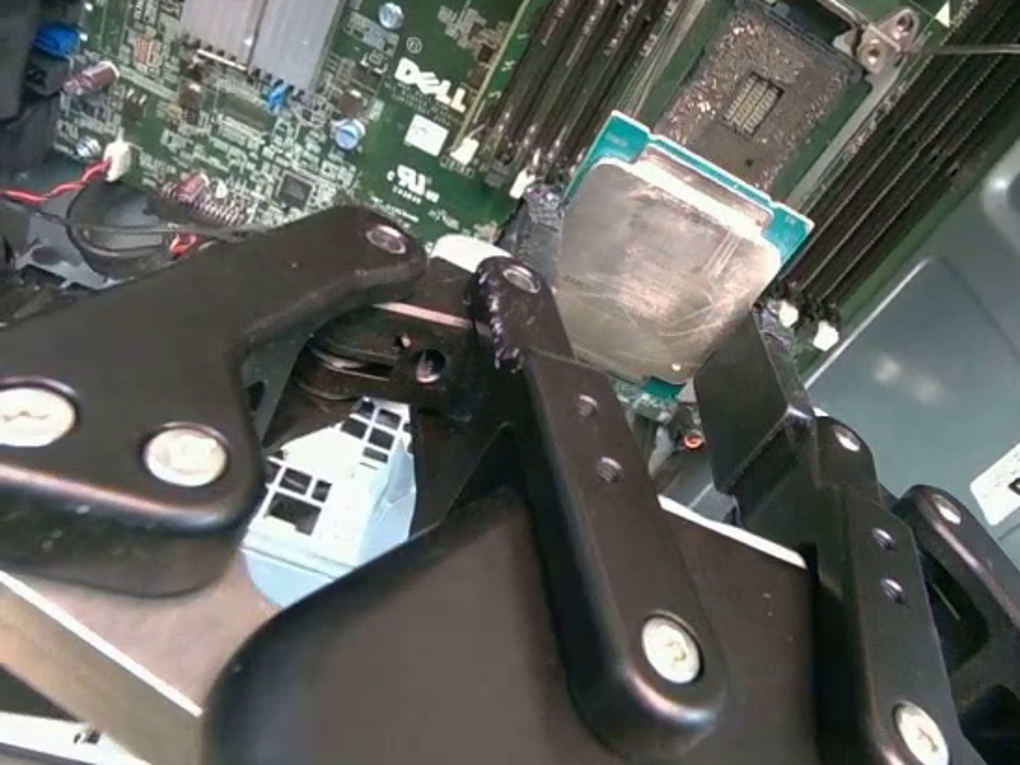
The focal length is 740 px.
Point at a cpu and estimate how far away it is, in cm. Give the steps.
Position in the image: (662, 260)
Edge pixels: (561, 211), (741, 313)
Size in pixels = √((741 − 561)² + (313 − 211)²) = 207 px
Physical size ≈ 4.1 cm
Depth = focal length × physical size ÷ size in pixels = 740 × 4.1 ÷ 207 = 14.7 cm
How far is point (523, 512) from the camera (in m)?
0.08
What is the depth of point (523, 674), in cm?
6.1
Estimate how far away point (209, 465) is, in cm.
6.0
